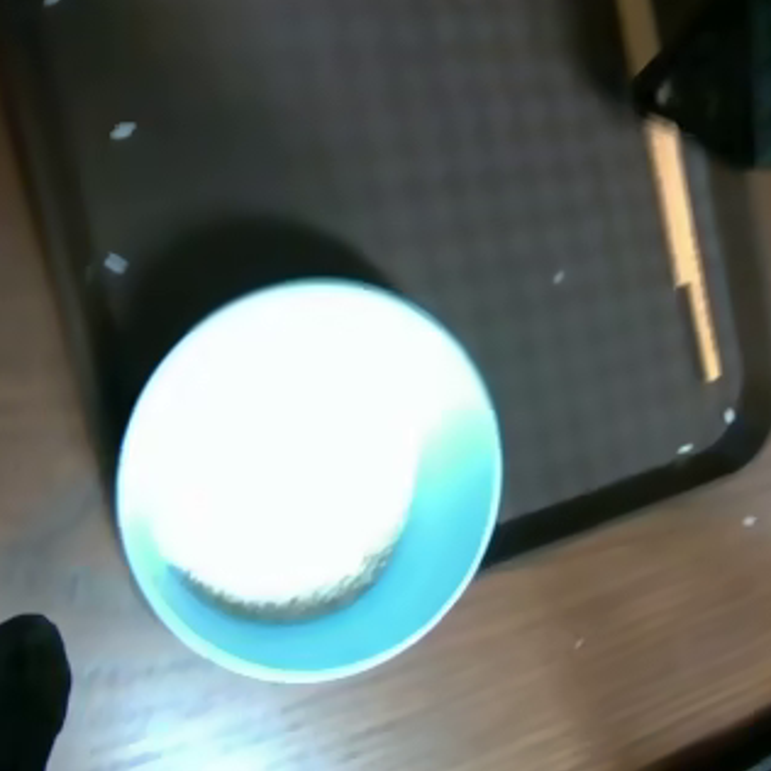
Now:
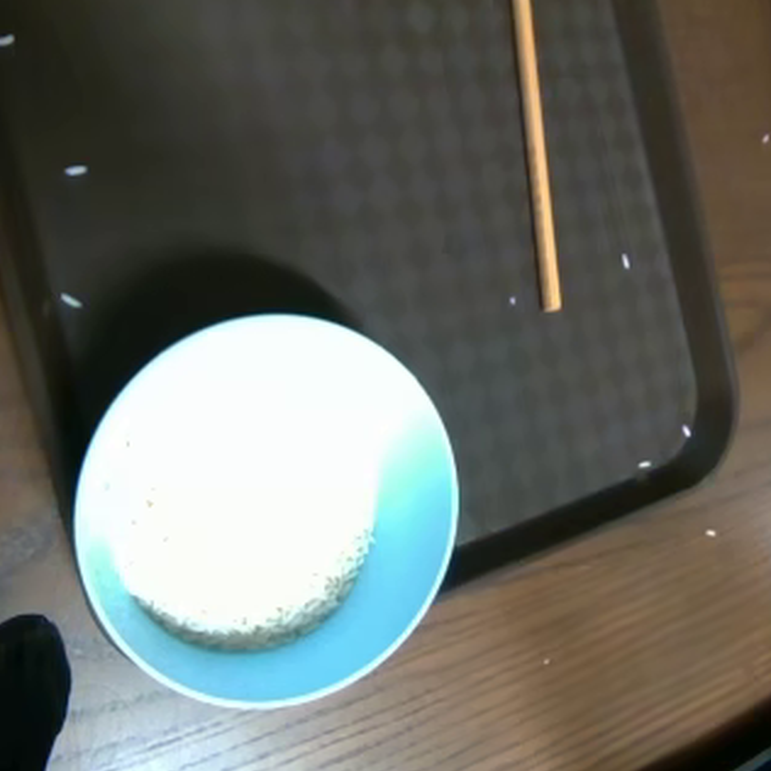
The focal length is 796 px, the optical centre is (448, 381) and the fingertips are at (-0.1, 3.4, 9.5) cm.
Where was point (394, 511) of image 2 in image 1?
[433, 488]
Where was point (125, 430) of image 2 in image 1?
[168, 398]
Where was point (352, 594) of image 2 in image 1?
[388, 570]
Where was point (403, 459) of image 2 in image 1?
[445, 436]
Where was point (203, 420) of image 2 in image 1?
[245, 388]
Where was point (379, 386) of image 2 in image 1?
[423, 360]
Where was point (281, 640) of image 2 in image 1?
[316, 613]
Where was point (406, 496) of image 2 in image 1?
[446, 474]
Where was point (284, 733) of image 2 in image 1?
[317, 705]
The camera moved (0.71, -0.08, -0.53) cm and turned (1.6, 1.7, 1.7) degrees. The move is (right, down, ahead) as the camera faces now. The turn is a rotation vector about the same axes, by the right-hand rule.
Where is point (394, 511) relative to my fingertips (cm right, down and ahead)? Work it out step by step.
Same point in image 1: (433, 488)
Lens distortion: small
Corrected for the turn = (433, 488) rotated by (-1.6, -1.7, -1.7) degrees = (413, 512)
Shift in x = 413 - 394 = 19 px
Pixels from centre = 413 - 448 = -35 px
Depth = (focal length * move right - pixels from centre * move ahead) / shift = (796 * 0.71 - (-35) * (-0.53)) / 19 = (565.16 - 18.55) / 19 = 546.61 / 19 = 28.8 cm
Right of the camera = (x - centre x) * depth / focal length = (394 - 448) * 28.8 / 796 = -2.0 cm
Down from the camera = (y - centre y) * depth / focal length = (511 - 381) * 28.8 / 796 = 4.7 cm
From the fingertips = (right, down, depth) - fingertips = (-2.0, 4.7, 28.8) - (-0.1, 3.4, 9.5) = (-1.9, 1.3, 19.3) cm
If I closed now, would that point be between the fingertips? no
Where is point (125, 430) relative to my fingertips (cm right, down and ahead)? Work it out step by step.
Same point in image 1: (168, 398)
Lens distortion: small
Corrected for the turn = (168, 398) rotated by (-1.6, -1.7, -1.7) degrees = (142, 429)
Shift in x = 142 - 125 = 17 px
Pixels from centre = 142 - 448 = -306 px
Depth = (focal length * move right - pixels from centre * move ahead) / shift = (796 * 0.71 - (-306) * (-0.53)) / 17 = (565.16 - 162.18) / 17 = 402.98 / 17 = 23.7 cm
Right of the camera = (x - centre x) * depth / focal length = (125 - 448) * 23.7 / 796 = -9.6 cm
Down from the camera = (y - centre y) * depth / focal length = (430 - 381) * 23.7 / 796 = 1.5 cm
From the fingertips = (right, down, depth) - fingertips = (-9.6, 1.5, 23.7) - (-0.1, 3.4, 9.5) = (-9.5, -1.9, 14.2) cm
If I closed now, would that point be between the fingertips? no
